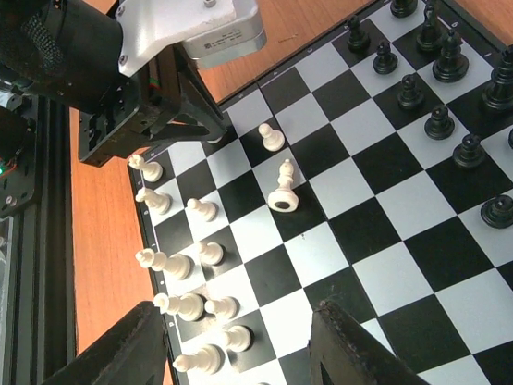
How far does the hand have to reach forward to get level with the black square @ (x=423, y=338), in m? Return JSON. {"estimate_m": 0.065}
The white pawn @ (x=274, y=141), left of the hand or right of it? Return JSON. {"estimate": "right"}
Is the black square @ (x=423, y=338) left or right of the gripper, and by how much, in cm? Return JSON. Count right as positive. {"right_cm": 9.7}
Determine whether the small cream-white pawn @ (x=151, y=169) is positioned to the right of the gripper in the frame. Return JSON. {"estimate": false}
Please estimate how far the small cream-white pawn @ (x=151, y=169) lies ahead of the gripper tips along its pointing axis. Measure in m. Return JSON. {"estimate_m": 0.215}
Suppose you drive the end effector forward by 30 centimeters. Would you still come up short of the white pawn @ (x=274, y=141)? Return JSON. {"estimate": false}
